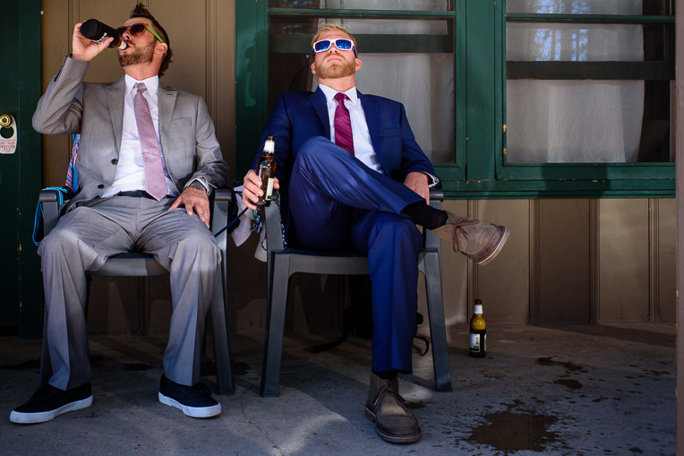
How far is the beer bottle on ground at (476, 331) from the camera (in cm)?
277.0
